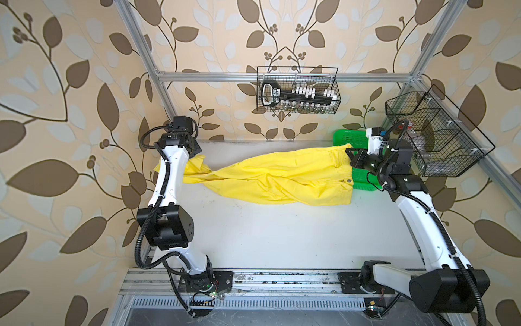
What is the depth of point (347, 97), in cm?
104.2
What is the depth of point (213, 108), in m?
1.09
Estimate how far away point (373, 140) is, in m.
0.66
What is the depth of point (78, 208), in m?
0.58
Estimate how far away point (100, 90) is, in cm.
64.8
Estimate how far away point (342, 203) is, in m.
0.92
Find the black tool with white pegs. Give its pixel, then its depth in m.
(272, 94), 0.857 m
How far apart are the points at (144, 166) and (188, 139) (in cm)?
42.2
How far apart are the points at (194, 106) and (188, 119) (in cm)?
46.8
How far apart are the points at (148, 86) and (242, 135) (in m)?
0.54
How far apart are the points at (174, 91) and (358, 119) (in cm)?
100.7
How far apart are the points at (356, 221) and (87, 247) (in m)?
1.03
